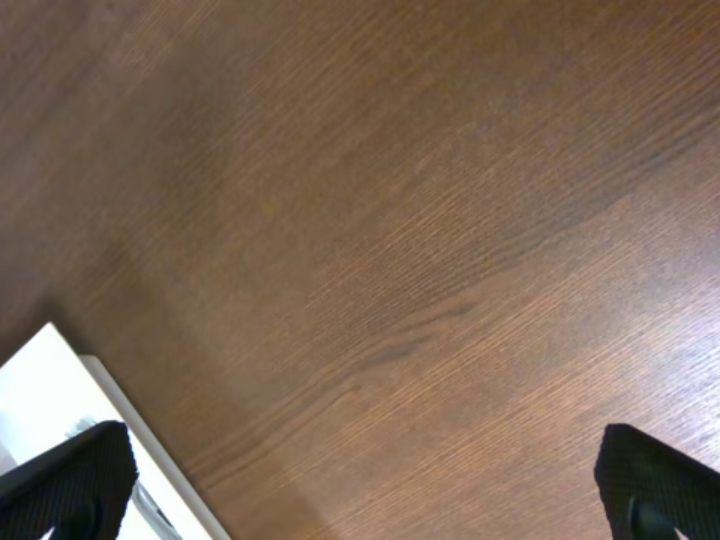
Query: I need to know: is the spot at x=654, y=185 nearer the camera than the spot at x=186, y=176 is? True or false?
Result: True.
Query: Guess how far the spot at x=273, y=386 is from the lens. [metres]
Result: 0.356 meters.
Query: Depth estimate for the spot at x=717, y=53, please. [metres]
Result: 0.282 meters.
